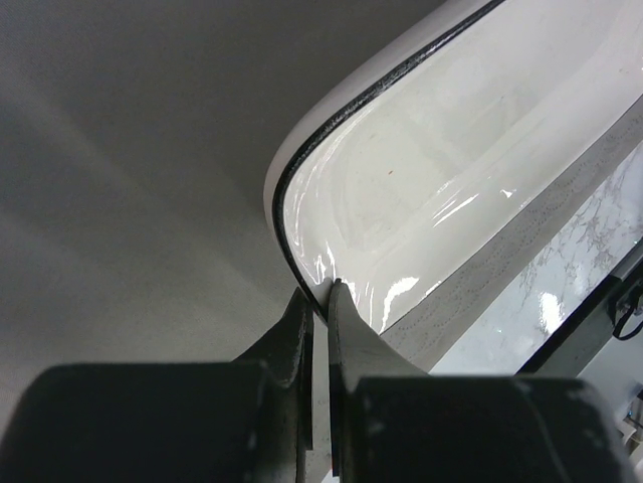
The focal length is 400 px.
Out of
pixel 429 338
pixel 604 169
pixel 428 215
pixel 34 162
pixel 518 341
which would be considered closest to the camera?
pixel 34 162

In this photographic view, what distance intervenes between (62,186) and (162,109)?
1.64 inches

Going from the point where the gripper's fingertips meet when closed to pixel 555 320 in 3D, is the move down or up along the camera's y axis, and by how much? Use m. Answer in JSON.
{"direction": "down", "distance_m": 0.067}

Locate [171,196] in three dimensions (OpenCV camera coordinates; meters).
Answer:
(-0.059, -0.018, 0.149)

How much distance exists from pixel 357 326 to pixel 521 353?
0.392m

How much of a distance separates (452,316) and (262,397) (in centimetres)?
27.2

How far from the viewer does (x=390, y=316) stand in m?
0.219

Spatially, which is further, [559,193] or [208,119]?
[559,193]

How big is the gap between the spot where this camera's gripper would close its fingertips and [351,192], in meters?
0.044

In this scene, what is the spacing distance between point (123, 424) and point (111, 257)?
133 mm

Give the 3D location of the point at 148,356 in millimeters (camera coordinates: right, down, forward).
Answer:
(-78, 50, 171)

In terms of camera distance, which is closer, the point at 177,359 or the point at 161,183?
the point at 161,183

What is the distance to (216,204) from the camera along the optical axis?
0.160 meters

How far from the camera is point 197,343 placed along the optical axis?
182mm

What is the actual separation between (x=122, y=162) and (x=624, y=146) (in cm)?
36.9

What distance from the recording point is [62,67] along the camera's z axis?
0.117 metres

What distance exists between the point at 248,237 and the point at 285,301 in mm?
44

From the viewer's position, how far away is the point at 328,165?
6.05 inches

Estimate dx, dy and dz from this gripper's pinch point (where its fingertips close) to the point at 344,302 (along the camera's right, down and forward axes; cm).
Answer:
(0.7, -0.1, -3.0)

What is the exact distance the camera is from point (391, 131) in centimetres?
16.4

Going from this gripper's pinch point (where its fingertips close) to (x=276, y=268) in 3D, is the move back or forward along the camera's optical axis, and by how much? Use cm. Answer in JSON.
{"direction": "forward", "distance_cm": 4.0}

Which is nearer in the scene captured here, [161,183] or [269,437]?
[269,437]

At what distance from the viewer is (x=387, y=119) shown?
16.1 centimetres

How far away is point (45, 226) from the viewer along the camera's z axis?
13.1 cm

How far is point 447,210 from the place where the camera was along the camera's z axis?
20.9 cm

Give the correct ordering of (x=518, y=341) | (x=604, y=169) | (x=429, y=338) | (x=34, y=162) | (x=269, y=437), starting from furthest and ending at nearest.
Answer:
1. (x=518, y=341)
2. (x=604, y=169)
3. (x=429, y=338)
4. (x=34, y=162)
5. (x=269, y=437)

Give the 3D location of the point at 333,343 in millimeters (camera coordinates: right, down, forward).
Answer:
(1, 23, 90)
